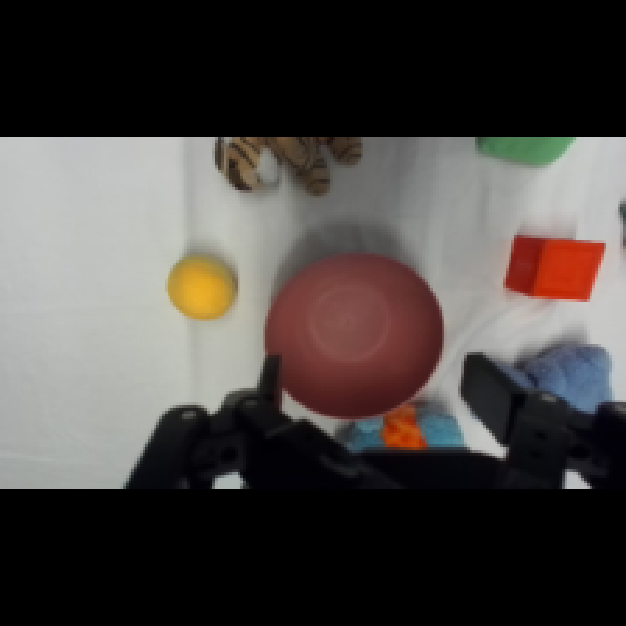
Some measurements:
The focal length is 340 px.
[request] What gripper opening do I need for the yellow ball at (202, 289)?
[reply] ~2.4 inches
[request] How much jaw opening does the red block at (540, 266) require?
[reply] ~2.1 inches
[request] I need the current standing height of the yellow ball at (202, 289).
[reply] ~2.4 inches
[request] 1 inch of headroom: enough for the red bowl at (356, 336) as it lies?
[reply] no
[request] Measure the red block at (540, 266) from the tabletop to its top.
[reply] ~2.0 inches
